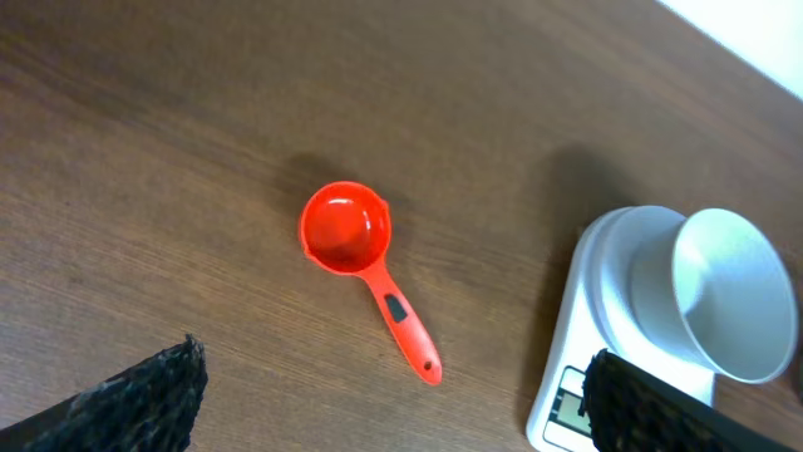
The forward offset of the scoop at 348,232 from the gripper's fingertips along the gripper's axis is 7.0 inches.
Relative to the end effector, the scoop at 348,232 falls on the left.
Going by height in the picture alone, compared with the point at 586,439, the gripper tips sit higher.
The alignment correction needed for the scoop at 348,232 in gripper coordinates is 1.4 inches left and 2.1 inches down.
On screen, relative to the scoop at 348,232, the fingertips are lower.
